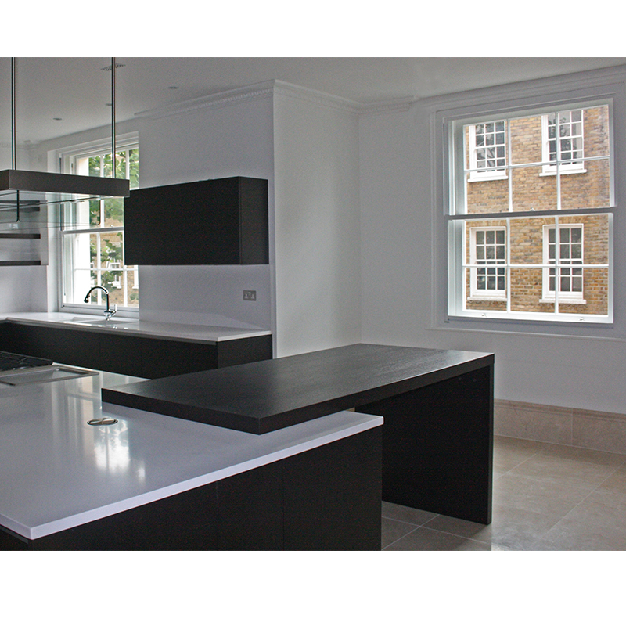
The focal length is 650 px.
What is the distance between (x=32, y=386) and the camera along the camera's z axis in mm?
2928

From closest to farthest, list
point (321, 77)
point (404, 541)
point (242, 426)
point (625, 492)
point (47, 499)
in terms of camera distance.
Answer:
1. point (47, 499)
2. point (242, 426)
3. point (404, 541)
4. point (625, 492)
5. point (321, 77)

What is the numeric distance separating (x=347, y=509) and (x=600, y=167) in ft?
11.8

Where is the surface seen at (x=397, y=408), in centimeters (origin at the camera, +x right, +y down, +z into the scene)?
(48, 54, 365)

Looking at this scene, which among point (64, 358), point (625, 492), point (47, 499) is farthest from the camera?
point (64, 358)

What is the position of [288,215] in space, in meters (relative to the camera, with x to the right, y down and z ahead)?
(-0.20, -0.77, 5.13)

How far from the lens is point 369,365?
301cm

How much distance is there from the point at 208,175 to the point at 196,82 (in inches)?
32.2

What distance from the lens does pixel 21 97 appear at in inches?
213

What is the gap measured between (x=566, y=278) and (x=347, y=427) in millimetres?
3309

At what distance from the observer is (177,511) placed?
1.68 metres

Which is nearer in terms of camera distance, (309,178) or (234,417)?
(234,417)

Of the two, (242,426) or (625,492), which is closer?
(242,426)

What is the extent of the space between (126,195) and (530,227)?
3362 millimetres

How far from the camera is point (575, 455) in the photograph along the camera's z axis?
4629 mm

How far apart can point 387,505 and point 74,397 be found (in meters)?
1.91

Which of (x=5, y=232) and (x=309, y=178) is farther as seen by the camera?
(x=309, y=178)

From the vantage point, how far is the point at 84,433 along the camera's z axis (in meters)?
2.07

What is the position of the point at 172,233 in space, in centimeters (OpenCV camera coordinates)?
(-115, -65, 530)

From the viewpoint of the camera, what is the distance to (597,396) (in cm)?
474

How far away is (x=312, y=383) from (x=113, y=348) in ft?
10.8

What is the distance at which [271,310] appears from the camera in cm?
507

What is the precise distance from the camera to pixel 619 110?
14.9 feet
